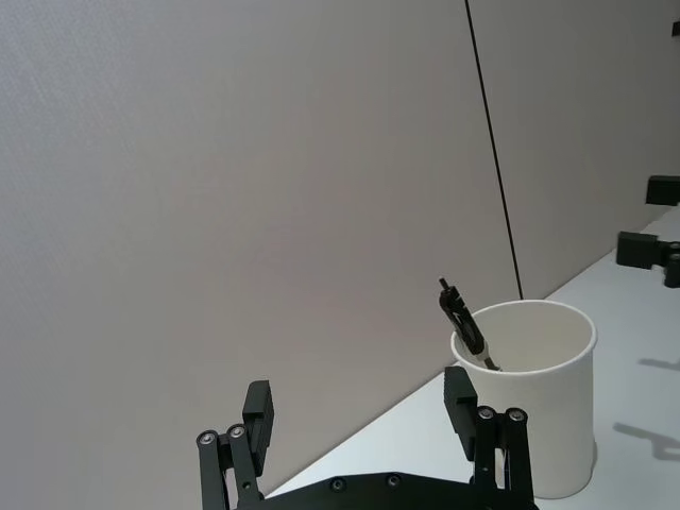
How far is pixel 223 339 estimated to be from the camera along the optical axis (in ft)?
1.038

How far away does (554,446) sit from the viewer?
26.2cm

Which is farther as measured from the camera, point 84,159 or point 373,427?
point 373,427

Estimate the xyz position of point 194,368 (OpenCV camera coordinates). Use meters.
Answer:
(-0.108, 0.088, 0.308)

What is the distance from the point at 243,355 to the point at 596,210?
0.482 metres

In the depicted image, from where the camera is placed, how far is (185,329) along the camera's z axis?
0.302 m

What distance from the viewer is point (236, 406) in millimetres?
327

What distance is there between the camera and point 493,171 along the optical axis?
17.40 inches

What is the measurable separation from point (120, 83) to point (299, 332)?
0.221 metres

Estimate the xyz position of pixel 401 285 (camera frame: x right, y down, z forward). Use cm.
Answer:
(5.6, 3.5, 39.7)

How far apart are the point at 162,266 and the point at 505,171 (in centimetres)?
35.5

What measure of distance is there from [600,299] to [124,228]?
49.4 cm

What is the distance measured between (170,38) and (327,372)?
11.14 inches

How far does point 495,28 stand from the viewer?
41.8 cm

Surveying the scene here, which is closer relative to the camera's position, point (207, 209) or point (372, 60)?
point (207, 209)

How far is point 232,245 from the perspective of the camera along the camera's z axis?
31.3 cm

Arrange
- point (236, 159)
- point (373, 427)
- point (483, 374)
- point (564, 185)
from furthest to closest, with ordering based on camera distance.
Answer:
1. point (564, 185)
2. point (373, 427)
3. point (236, 159)
4. point (483, 374)

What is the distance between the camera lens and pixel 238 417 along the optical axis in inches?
12.87

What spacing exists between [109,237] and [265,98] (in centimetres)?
14.8

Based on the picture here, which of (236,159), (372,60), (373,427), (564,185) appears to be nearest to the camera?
(236,159)

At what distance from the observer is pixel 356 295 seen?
373 mm

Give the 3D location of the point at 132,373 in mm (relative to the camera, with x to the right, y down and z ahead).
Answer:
(-145, 86, 287)

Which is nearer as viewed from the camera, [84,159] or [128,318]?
[84,159]
